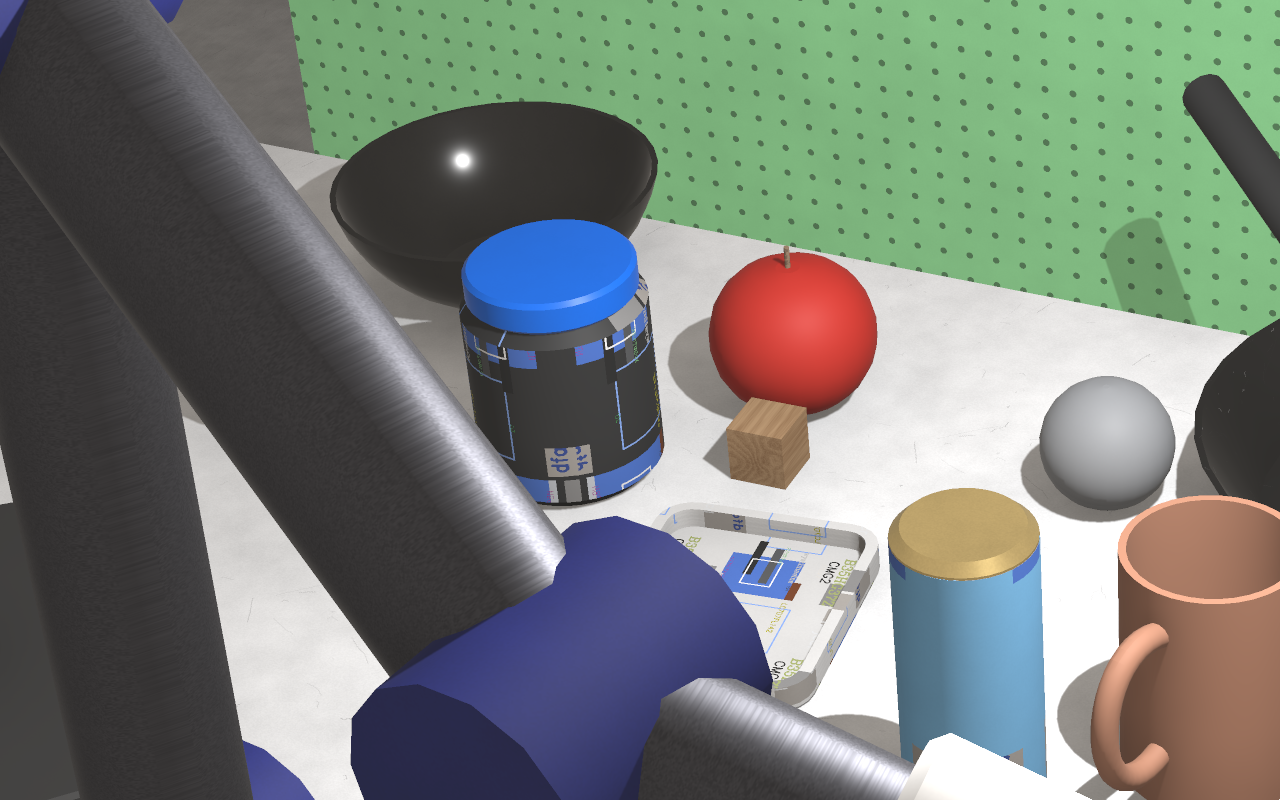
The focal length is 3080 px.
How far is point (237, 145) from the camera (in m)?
0.673
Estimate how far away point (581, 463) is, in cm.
132.9
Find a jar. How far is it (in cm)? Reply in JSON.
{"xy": [563, 359], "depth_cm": 130.0}
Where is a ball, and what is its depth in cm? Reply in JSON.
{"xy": [1107, 443], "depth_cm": 127.0}
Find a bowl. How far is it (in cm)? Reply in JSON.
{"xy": [486, 185], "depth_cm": 156.3}
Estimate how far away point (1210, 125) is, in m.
1.450
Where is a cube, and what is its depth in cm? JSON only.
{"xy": [768, 443], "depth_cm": 133.3}
